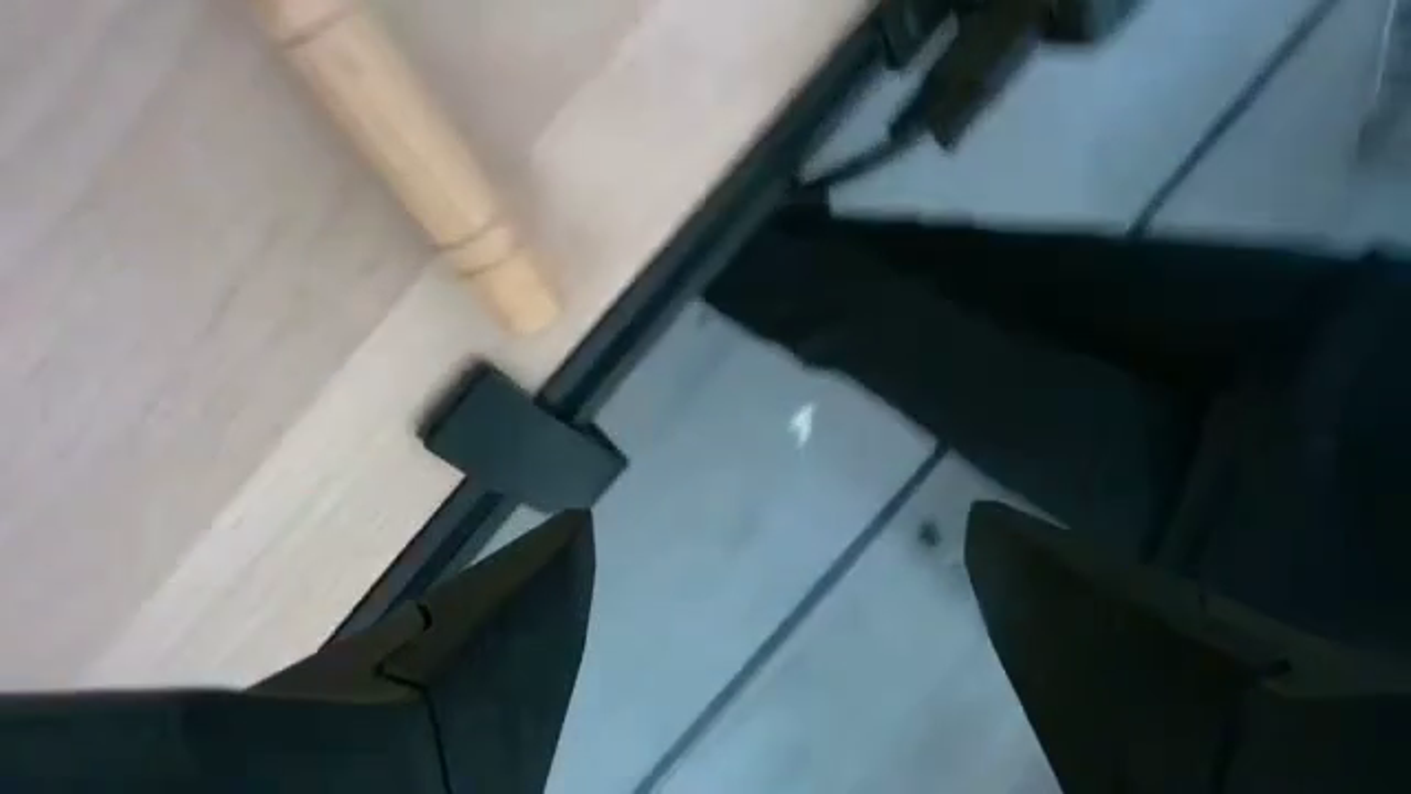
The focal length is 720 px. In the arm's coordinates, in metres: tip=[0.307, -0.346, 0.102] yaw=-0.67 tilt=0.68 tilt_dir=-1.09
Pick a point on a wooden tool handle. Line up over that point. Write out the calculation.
Wooden tool handle: at (408, 164)
Spot straight below the gripper: (541, 322)
Error right in the picture ≈ -0.020 m
Error up in the picture ≈ 0.039 m
Picture right, in the arm's axes = (cos(yaw), sin(yaw)) = (cos(-0.67), sin(-0.67)) = (0.784, -0.621)
Picture up, in the arm's axes = (-sin(yaw), cos(yaw)) = (0.621, 0.784)
Move = error right × picture right + error up × picture up = -0.020 × (0.784, -0.621) + 0.039 × (0.621, 0.784) = (0.009, 0.043) m
Goal = tip + move = (0.307, -0.346) + (0.009, 0.043) = (0.316, -0.303) m
Length of the move = √(0.009² + 0.043²) = 0.044 m
Lined up to begin with (within 0.02 m)? 0.044 ≥ 0.02, so no
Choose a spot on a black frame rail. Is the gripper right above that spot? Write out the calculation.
Black frame rail: at (640, 331)
Spot straight below the gripper: (541, 322)
Error right in the picture ≈ 0.029 m
Error up in the picture ≈ -0.016 m
Picture right, in the arm's axes = (cos(yaw), sin(yaw)) = (cos(-0.67), sin(-0.67)) = (0.784, -0.621)
Picture up, in the arm's axes = (-sin(yaw), cos(yaw)) = (0.621, 0.784)
Move = error right × picture right + error up × picture up = 0.029 × (0.784, -0.621) + (-0.016) × (0.621, 0.784) = (0.013, -0.031) m
Goal = tip + move = (0.307, -0.346) + (0.013, -0.031) = (0.320, -0.377) m
Length of the move = √(0.013² + (-0.031)²) = 0.034 m
Lined up (within 0.02 m)? 0.034 ≥ 0.02, so no
